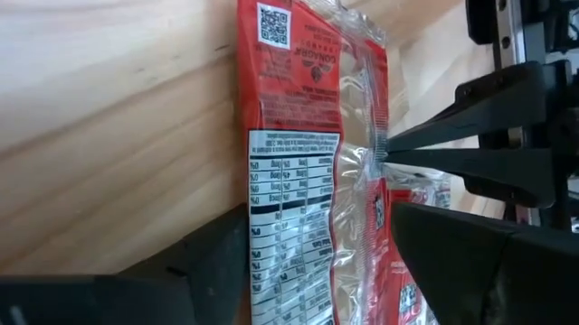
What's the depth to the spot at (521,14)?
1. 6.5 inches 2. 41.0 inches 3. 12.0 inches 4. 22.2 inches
1. 6.5 inches
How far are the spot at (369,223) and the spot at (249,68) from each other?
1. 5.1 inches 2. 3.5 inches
2. 3.5 inches
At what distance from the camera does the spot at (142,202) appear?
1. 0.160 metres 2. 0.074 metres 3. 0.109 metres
2. 0.074 metres
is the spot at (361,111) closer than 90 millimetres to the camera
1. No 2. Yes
1. No
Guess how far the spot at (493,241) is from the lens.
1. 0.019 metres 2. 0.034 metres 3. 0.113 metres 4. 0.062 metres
4. 0.062 metres
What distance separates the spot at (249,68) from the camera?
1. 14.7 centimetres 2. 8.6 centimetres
2. 8.6 centimetres
